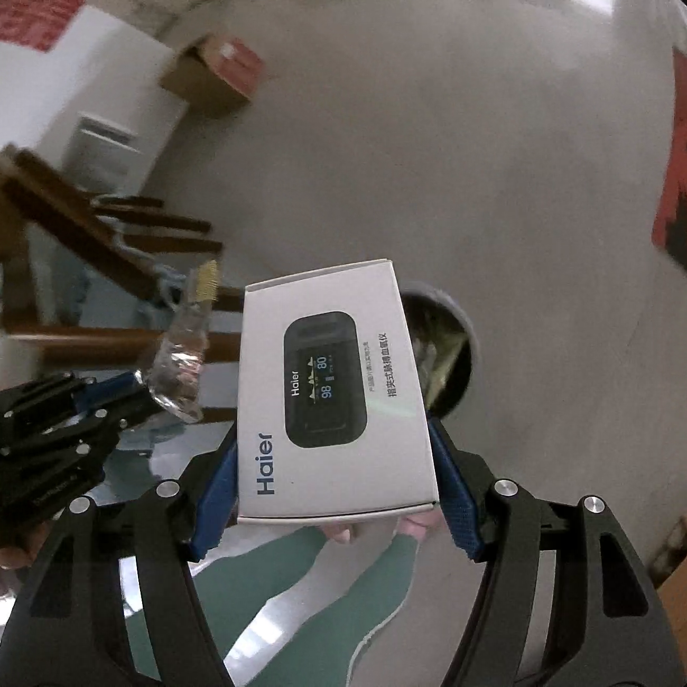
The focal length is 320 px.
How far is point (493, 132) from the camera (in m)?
0.65
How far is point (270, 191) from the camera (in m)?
0.95
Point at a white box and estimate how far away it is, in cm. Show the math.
Pixel: (325, 337)
Endpoints: (238, 410), (418, 382)
Apparent span = √((418 − 238)² + (410 − 382)²) = 182 px
True span ≈ 5.9 cm
Distance = focal length × true span ÷ apparent span = 320 × 5.9 ÷ 182 = 10.4 cm
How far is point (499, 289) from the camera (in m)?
0.65
